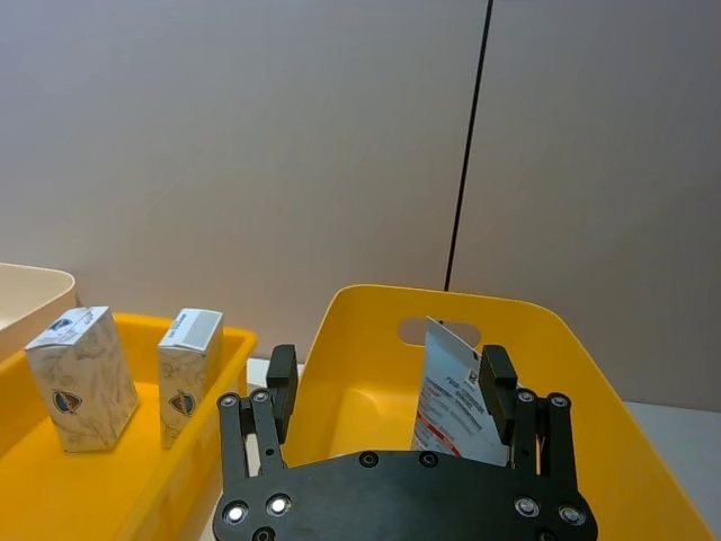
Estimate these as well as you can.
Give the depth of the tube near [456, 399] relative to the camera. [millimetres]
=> 216
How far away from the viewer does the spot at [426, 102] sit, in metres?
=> 0.391
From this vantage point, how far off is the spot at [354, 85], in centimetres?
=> 39.0
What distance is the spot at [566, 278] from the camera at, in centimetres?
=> 43.9
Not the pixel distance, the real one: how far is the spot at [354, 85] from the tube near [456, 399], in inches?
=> 11.5
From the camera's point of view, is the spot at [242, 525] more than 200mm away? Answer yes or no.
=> no
